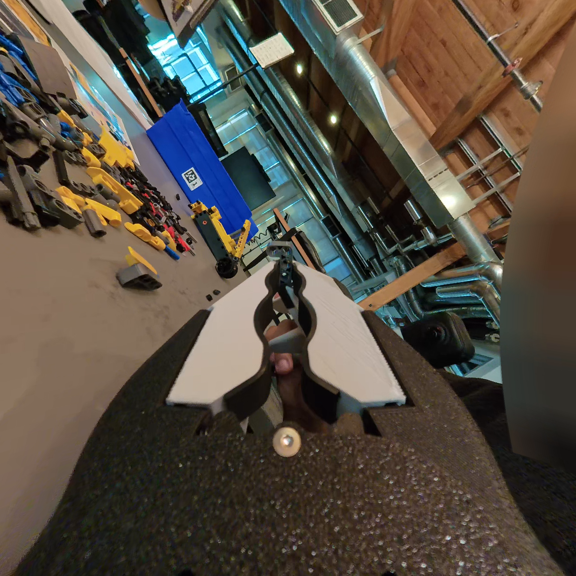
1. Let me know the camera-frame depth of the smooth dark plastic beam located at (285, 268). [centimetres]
14.0 centimetres from the camera.
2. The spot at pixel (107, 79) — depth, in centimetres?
Estimated at 45.2 centimetres.
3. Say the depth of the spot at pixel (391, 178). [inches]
It's roughly 152.3 inches from the lens.
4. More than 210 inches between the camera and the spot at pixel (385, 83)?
nope
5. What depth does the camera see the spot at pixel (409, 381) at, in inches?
I'd say 2.7 inches.
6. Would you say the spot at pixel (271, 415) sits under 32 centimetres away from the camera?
yep
